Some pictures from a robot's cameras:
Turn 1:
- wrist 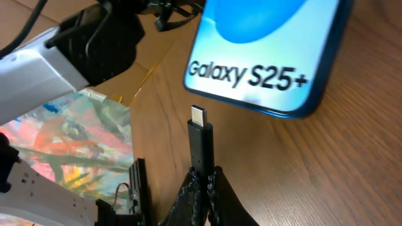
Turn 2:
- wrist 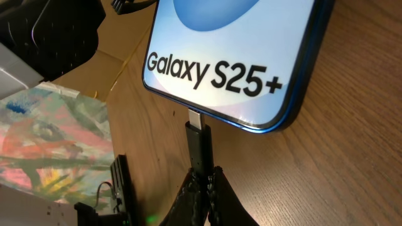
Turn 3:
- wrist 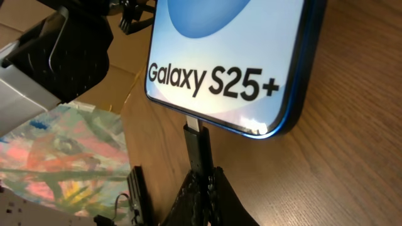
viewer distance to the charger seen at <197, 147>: 0.084 meters
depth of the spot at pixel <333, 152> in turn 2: 0.252 meters
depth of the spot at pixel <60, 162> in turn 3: 0.971 meters
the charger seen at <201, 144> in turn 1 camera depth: 0.085 meters
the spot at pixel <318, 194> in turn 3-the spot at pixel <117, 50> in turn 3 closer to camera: the spot at pixel <318, 194> in turn 3
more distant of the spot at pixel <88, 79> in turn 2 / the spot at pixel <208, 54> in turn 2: the spot at pixel <88, 79> in turn 2
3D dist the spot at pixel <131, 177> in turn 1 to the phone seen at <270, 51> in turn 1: 0.651 meters
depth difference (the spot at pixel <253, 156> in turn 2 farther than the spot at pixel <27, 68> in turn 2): 0.165 meters
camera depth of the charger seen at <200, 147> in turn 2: 0.084 meters
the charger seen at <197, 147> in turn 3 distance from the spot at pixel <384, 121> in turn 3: 0.254 meters
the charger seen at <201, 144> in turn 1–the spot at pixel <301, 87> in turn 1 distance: 0.043 meters
